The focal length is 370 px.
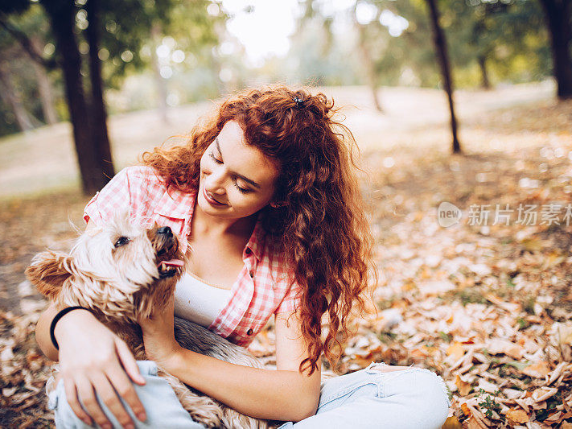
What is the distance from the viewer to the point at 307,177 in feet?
6.54

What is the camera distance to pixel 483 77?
1079 inches

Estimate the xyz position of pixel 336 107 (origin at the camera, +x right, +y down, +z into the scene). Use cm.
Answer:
(30, -63, 218)

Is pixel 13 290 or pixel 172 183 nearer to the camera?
pixel 172 183

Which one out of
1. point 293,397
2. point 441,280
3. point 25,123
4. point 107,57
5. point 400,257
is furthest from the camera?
point 25,123

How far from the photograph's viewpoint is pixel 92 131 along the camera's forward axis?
8.79 m

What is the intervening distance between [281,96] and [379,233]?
384 centimetres

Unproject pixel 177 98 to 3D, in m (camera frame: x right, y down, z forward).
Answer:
(-14.93, -15.95, 51.51)

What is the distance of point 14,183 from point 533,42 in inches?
1093

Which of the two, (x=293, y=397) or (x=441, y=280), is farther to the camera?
(x=441, y=280)

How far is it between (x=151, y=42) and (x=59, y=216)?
35.9 feet

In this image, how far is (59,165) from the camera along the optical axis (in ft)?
56.6

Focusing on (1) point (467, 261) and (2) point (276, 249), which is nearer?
(2) point (276, 249)

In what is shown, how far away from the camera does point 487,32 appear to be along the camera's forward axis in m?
17.9

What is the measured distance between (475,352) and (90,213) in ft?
9.30

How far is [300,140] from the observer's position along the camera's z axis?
75.4 inches

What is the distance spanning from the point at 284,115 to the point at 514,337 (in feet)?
8.51

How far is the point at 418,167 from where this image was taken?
8.31 m

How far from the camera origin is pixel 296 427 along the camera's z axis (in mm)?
1670

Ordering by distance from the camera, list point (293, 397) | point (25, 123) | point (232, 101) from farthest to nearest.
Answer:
point (25, 123), point (232, 101), point (293, 397)

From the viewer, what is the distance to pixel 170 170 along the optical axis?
7.31ft

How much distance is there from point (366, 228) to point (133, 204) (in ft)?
4.47

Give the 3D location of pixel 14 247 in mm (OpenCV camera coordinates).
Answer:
(-4284, 520, 5960)
